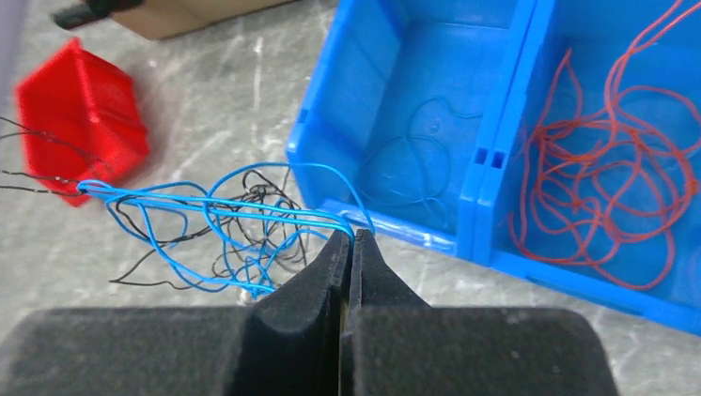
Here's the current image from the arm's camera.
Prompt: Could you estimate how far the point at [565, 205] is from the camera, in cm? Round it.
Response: ~33 cm

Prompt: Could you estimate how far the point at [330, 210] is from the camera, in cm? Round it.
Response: ~36 cm

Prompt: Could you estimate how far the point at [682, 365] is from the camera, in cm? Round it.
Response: ~28 cm

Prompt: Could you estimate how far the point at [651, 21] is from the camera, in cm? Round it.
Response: ~30 cm

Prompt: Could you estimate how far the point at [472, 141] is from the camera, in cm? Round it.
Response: ~37 cm

